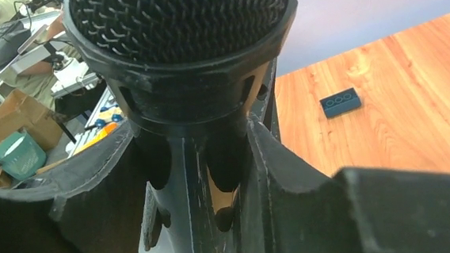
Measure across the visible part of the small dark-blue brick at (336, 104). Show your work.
Physical span ≈ 6.4 cm
Endpoints: (323, 110), (359, 96)
Span in pixels = sqrt((359 - 323)^2 + (110 - 96)^2) = 39 px
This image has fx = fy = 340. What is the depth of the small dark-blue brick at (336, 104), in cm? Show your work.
Depth = focal length * physical span / span in pixels = 340 * 6.4 / 39 = 55.8 cm
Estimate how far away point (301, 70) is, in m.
0.769
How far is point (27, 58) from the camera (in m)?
0.819
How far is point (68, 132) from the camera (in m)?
1.721
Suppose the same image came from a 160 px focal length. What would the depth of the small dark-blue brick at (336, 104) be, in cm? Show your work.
Depth = focal length * physical span / span in pixels = 160 * 6.4 / 39 = 26.3 cm
